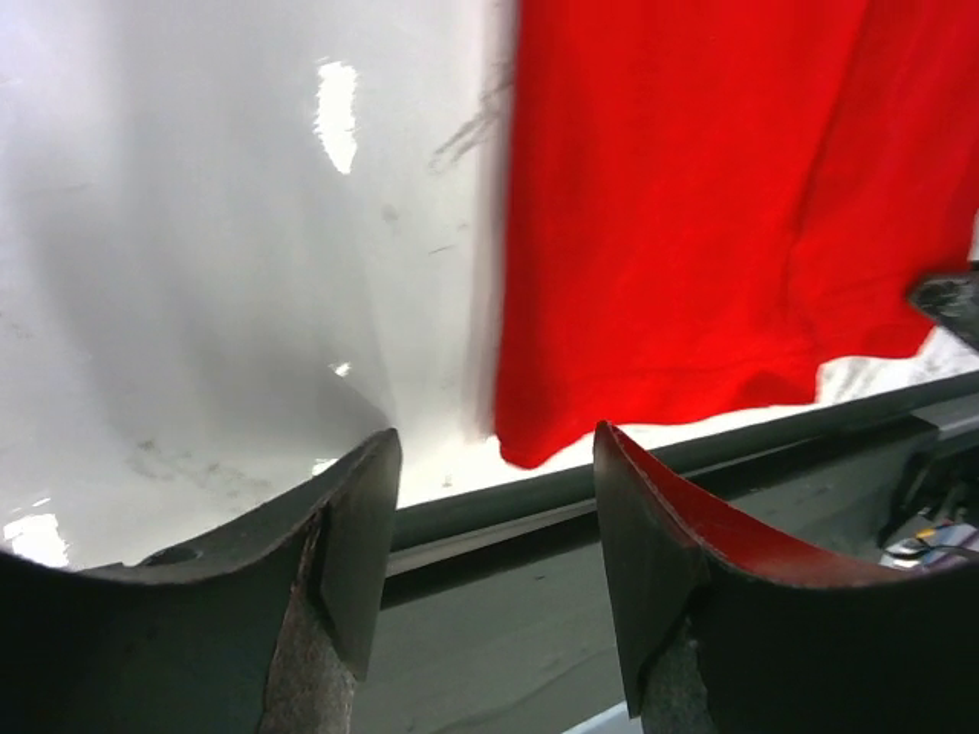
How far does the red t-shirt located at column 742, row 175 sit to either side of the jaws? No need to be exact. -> 7cm right
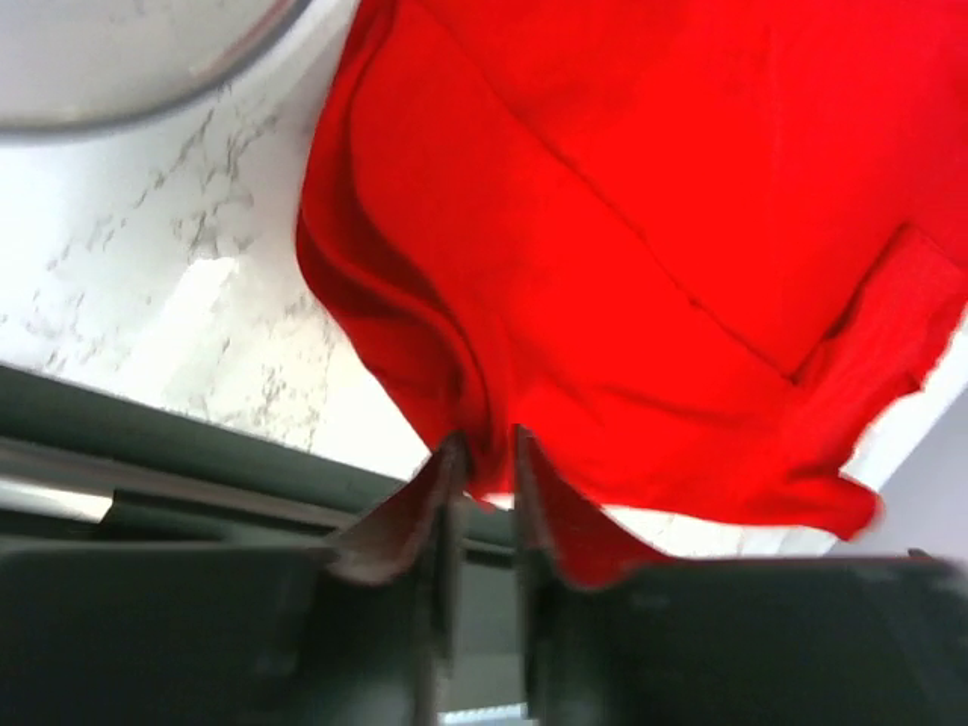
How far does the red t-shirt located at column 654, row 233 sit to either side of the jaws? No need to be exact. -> 7cm right
